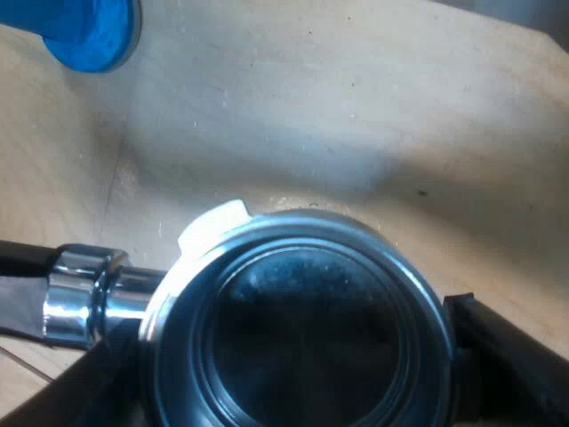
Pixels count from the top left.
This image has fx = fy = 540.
Determine whether the spot at pixel (459, 77) is located at a distance greater than 48 cm from the camera.
nope
Estimate the real-world distance between the spot at pixel (536, 302) and the spot at pixel (366, 164). Measure in cm. A rough figure will do. Use a full sentence.
The distance separating the spot at pixel (536, 302) and the spot at pixel (366, 164) is roughly 9 cm.
Depth to the spot at pixel (92, 229), please. Measure in cm. A rough figure will do. Use a full sentence.
The distance between the lens and the spot at pixel (92, 229) is 28 cm.
